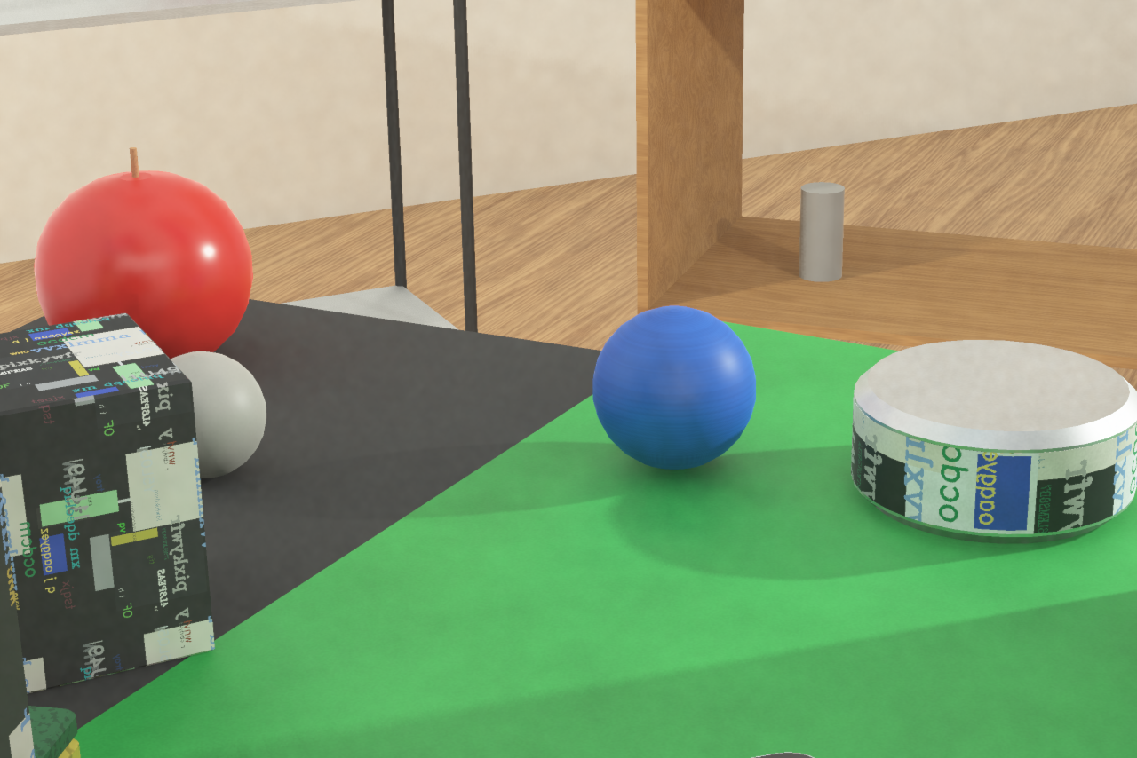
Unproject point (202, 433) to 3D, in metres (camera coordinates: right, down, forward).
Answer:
(-0.111, 0.017, 0.635)

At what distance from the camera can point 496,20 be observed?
314.3cm

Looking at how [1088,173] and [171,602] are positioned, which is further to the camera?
[1088,173]

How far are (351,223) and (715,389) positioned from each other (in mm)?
2503

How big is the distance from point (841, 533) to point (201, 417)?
0.196 meters

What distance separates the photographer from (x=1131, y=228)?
3002mm

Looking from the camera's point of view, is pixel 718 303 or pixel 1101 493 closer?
pixel 1101 493

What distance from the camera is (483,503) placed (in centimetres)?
63.5

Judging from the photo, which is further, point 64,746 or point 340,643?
point 340,643

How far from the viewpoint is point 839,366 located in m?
0.742

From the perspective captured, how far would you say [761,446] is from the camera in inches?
26.51

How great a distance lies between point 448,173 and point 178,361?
2.563 m

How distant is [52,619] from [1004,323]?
125.7 cm

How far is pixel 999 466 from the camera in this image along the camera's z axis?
23.23 inches

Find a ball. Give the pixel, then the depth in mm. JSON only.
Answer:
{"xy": [674, 387], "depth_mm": 627}

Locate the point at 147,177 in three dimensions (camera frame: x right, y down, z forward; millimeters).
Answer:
(-147, -71, 730)

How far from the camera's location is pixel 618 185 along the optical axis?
10.721ft

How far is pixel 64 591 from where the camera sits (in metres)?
0.525
